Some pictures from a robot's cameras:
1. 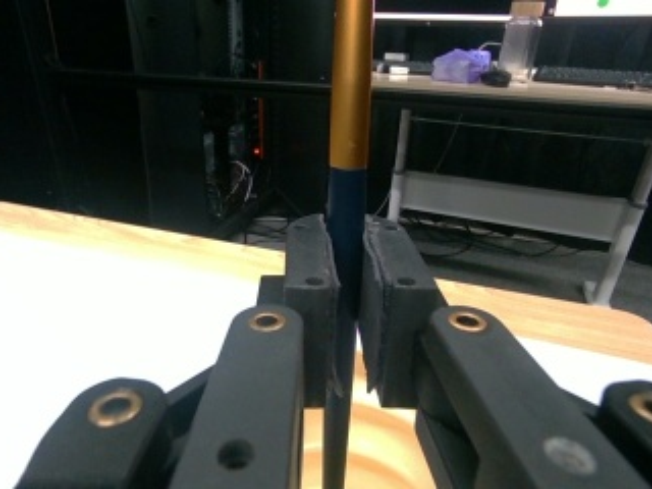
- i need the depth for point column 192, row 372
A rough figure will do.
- 294 millimetres.
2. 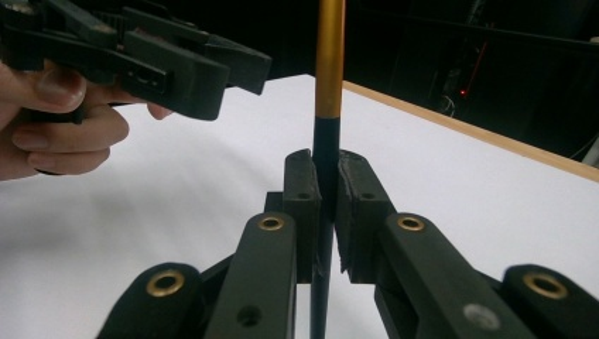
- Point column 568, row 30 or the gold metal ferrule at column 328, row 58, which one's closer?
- The gold metal ferrule at column 328, row 58.
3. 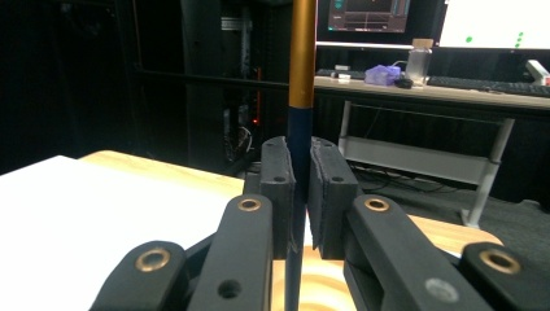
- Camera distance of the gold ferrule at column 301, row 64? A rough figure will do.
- 81 millimetres.
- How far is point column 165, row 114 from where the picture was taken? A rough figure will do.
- 1508 millimetres.
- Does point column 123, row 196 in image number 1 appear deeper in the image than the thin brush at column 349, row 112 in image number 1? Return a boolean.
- True
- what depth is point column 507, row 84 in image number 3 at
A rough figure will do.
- 1156 millimetres.
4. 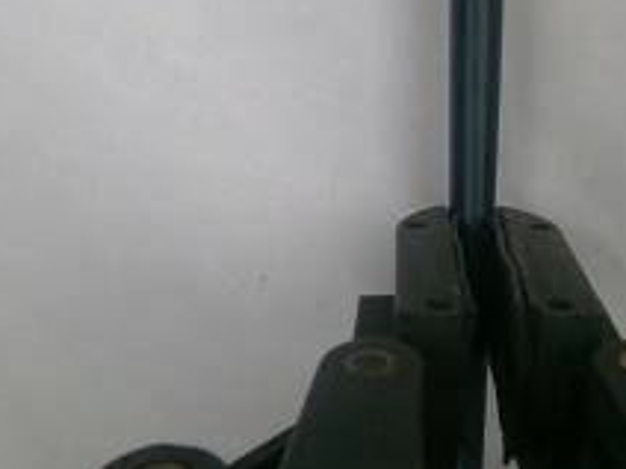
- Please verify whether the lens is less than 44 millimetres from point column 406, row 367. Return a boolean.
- False
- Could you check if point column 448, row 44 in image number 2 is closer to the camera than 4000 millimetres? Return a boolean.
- True
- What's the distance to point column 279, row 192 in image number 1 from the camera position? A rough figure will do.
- 1995 millimetres.
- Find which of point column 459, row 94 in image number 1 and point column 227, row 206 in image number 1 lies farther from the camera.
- Point column 227, row 206 in image number 1.
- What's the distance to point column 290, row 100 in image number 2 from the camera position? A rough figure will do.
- 487 millimetres.
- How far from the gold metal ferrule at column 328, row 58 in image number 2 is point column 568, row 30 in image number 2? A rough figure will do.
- 1680 millimetres.
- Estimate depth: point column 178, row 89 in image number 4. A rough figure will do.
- 121 millimetres.
